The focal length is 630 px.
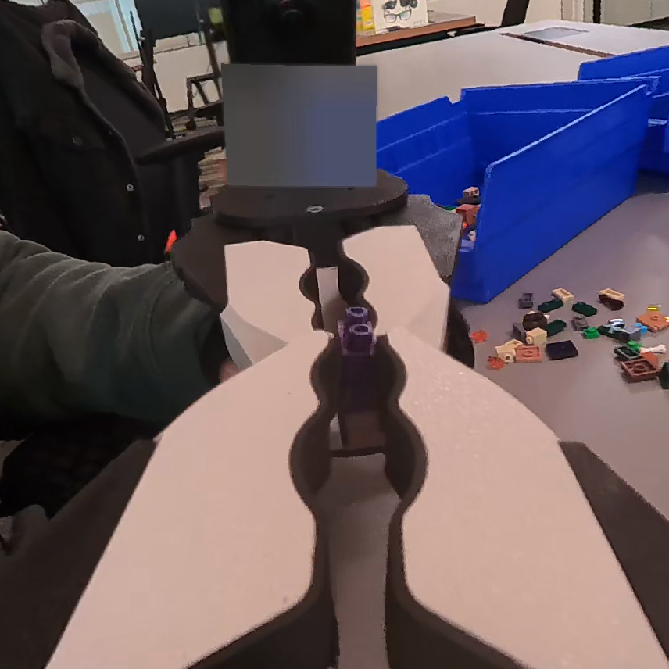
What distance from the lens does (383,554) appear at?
0.266 m

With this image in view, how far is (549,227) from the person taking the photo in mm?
496

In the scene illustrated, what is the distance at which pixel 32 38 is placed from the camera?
125.0 cm

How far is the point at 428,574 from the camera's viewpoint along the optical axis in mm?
72

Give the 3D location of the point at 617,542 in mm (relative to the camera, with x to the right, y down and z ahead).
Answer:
(35, 26, 75)

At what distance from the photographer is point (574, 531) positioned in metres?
0.077

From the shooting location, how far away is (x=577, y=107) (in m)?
0.628

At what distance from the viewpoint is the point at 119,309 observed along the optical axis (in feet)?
1.105

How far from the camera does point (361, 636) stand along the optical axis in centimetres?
23.2

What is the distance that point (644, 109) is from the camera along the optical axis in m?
0.562
